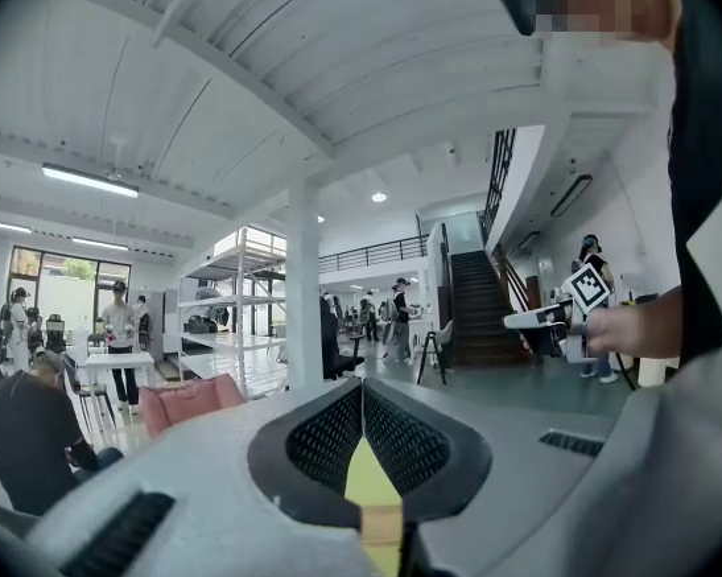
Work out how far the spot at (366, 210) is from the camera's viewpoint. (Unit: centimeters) The camera is 812.0 centimeters from the spot at (366, 210).
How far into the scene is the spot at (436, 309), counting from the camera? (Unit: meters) It's about 3.106 meters away.
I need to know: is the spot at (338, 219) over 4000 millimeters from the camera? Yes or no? yes
